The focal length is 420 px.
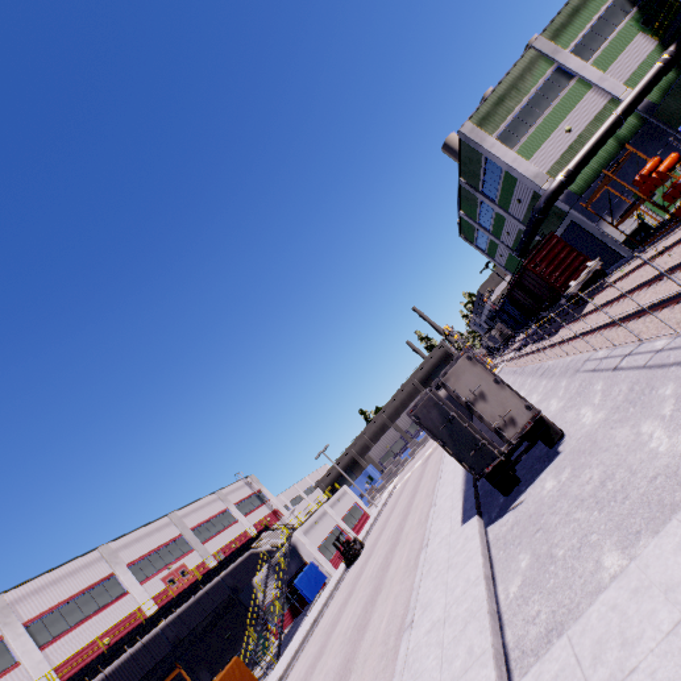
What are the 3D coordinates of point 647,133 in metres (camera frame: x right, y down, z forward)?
(21.06, -14.18, 26.80)

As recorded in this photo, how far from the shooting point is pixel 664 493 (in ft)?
20.7

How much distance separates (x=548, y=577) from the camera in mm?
7548

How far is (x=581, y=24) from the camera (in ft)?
93.6

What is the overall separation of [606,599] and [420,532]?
15518mm

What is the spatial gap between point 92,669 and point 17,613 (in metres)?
6.02

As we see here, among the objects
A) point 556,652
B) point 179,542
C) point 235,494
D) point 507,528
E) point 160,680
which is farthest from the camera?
point 235,494

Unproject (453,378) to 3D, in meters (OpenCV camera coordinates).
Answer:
(3.46, 1.12, 12.48)

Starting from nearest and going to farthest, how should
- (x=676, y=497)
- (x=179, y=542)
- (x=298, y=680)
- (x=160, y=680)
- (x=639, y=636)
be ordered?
(x=639, y=636) → (x=676, y=497) → (x=298, y=680) → (x=160, y=680) → (x=179, y=542)

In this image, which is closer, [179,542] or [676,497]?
[676,497]

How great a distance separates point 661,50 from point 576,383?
28020mm

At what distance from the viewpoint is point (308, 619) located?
28517 millimetres

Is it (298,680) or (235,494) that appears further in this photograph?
(235,494)

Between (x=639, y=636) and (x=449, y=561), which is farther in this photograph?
(x=449, y=561)

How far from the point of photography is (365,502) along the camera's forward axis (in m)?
79.3

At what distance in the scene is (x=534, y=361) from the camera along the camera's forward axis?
28.8 m

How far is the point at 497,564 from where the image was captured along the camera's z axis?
32.7 ft

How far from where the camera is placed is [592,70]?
2791 cm

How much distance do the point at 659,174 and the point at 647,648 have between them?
22.3m

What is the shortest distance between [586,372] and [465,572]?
29.4 ft

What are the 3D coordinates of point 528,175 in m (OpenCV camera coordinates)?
(13.49, -11.75, 28.61)

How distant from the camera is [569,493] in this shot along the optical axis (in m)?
9.33

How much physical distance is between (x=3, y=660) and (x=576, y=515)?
32.4m
